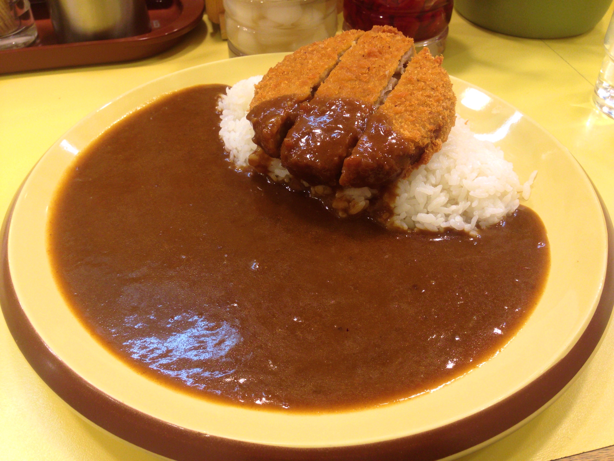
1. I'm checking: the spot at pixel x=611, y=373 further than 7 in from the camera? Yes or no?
Yes
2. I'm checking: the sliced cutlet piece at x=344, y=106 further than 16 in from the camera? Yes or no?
No
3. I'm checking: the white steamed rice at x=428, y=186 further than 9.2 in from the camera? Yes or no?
Yes
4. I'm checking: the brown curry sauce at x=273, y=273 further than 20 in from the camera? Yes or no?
No
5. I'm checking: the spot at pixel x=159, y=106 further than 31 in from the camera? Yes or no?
No
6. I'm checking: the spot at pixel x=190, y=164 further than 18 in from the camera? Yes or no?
No
